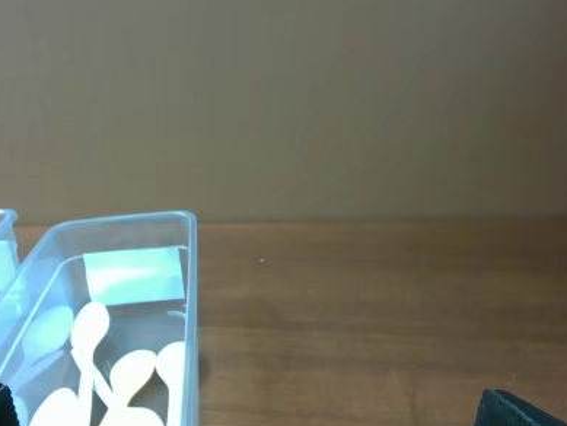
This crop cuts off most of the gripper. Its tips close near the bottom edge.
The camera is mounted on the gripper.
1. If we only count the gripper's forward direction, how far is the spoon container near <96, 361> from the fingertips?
23.6 cm
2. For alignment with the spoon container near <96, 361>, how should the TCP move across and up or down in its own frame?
left: 12.3 cm and down: 18.2 cm
